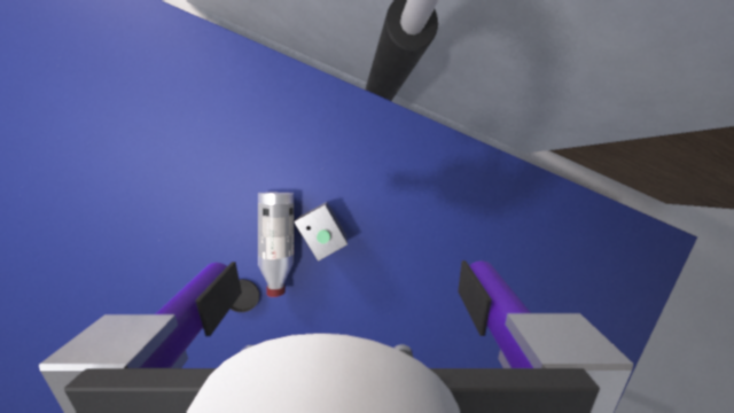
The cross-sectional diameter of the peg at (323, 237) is 2.0 cm.
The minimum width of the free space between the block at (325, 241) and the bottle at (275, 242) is 0.9 cm.
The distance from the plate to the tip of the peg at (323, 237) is 0.9 cm.
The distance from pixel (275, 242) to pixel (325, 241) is 8.2 cm.
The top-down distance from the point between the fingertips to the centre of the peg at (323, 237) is 5.3 cm.
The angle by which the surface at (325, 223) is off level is 2 degrees.
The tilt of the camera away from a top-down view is 9 degrees.
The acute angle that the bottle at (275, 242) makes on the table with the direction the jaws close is 87 degrees.
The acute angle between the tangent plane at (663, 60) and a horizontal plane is 90 degrees.
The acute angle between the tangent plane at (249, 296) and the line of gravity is 88 degrees.
